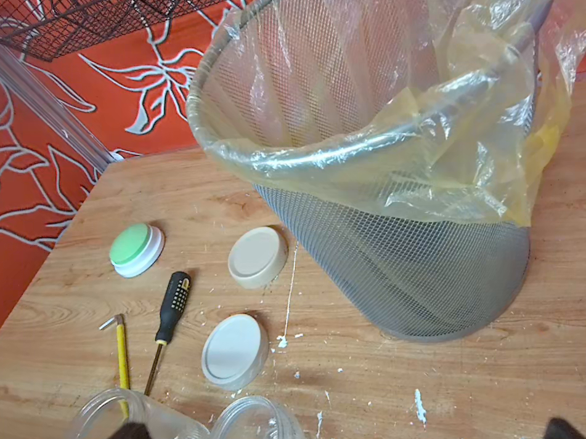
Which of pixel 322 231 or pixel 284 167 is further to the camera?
pixel 322 231

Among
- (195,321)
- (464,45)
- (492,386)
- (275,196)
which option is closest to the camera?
(464,45)

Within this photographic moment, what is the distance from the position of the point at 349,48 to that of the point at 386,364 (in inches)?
12.11

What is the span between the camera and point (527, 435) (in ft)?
1.084

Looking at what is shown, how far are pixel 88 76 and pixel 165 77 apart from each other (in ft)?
0.538

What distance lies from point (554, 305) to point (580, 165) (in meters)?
0.172

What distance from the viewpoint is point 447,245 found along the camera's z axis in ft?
0.953

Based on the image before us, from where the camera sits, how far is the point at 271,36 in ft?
1.264

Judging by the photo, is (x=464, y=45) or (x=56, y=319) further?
(x=56, y=319)

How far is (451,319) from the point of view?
37.3 cm

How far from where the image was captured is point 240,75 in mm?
366

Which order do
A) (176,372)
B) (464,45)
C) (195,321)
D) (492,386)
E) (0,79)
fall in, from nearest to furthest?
(464,45) < (492,386) < (176,372) < (195,321) < (0,79)

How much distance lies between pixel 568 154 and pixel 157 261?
61.1cm

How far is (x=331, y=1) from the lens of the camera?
15.37 inches

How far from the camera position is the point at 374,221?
262 millimetres

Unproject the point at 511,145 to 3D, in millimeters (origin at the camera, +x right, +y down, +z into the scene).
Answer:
(115, -36, 203)

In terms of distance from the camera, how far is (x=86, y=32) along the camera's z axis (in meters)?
0.734

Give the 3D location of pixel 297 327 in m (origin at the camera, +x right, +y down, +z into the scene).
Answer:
(0.009, 0.120, 0.503)

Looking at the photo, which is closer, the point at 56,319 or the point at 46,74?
the point at 56,319

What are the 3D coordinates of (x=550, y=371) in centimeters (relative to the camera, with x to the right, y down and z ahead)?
(23.2, 12.7, 34.7)

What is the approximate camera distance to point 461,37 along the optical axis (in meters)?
0.221

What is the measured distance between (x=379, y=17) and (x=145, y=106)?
0.593 m

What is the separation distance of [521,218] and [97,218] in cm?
81.2
